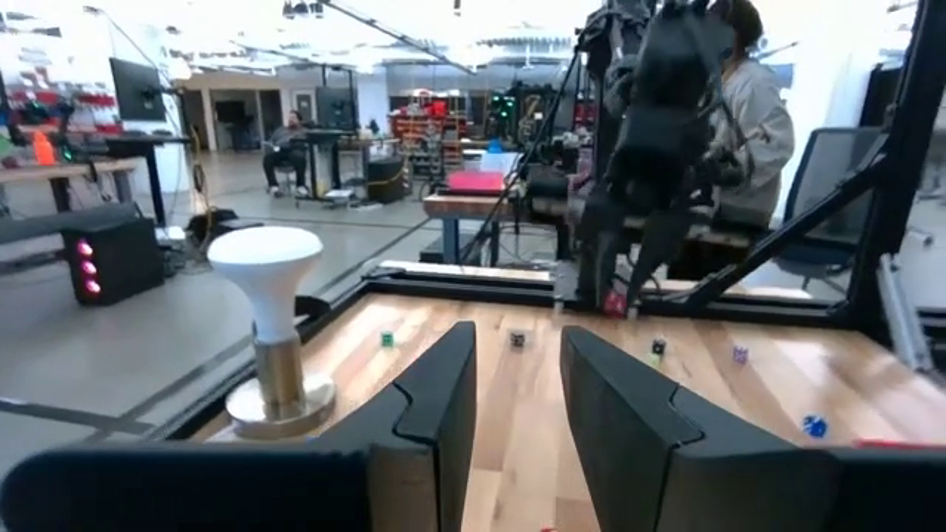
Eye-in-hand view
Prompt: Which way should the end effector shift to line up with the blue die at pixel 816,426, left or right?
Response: right

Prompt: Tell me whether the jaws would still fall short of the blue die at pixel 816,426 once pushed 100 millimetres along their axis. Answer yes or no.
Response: yes

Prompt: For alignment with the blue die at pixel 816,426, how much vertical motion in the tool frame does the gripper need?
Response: 219 millimetres down

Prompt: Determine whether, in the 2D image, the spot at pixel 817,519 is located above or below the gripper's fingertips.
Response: below

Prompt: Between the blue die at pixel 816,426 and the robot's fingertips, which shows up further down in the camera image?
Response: the blue die at pixel 816,426

